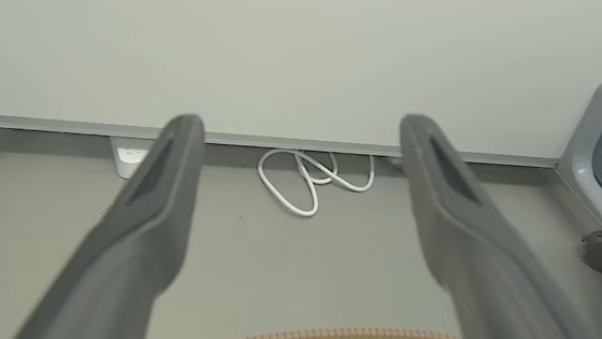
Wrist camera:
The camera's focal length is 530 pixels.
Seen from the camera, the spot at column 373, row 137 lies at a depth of 83.9 cm.
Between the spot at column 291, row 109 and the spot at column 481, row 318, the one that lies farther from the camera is the spot at column 291, row 109.
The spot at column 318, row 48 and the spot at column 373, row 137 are 18.7 cm apart.
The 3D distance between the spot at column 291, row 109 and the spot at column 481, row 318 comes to 73.3 cm.
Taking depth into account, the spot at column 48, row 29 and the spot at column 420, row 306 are 60.9 cm apart.
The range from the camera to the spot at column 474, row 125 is 84.0 cm.
